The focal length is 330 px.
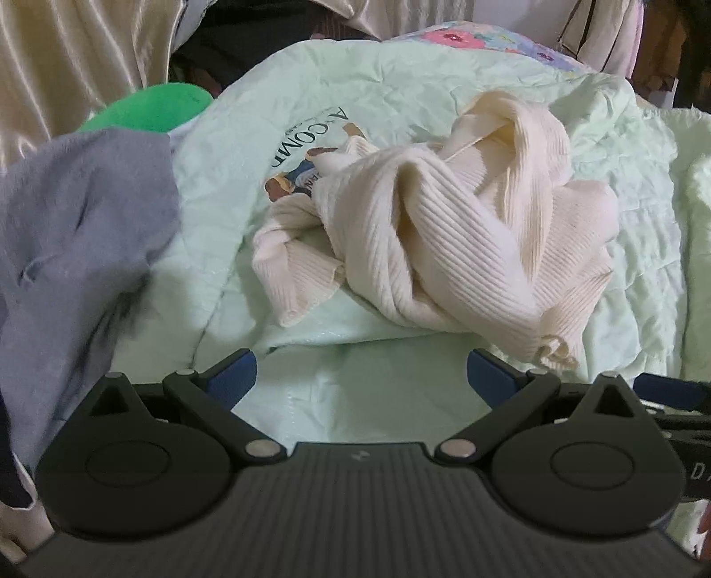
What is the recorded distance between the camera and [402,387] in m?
0.19

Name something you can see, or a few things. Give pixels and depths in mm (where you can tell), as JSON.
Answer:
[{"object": "pale green quilt", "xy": [391, 400], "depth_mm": 185}, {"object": "cream ribbed knit garment", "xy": [449, 231], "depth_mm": 155}, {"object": "floral fabric", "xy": [480, 40]}, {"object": "grey garment", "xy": [75, 249]}]

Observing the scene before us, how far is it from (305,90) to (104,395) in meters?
0.36

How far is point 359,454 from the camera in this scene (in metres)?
0.06

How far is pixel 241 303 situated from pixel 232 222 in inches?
2.71

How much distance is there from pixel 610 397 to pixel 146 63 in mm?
752

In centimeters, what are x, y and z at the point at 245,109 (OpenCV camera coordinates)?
(-11.1, -17.0, 28.2)

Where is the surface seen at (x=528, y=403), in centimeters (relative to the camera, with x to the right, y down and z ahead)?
(4.4, 3.1, 7.4)

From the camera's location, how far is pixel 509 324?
159 millimetres

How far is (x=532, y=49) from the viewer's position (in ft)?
1.89

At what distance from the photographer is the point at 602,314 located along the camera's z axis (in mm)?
226

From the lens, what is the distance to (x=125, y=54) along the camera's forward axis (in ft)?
1.30

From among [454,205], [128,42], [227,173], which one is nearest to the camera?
[454,205]

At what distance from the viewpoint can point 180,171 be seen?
24.2cm

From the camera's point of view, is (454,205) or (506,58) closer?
(454,205)

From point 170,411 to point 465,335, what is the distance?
17.7 centimetres

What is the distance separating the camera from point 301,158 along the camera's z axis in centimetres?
27.6

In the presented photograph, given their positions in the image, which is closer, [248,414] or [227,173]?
[248,414]
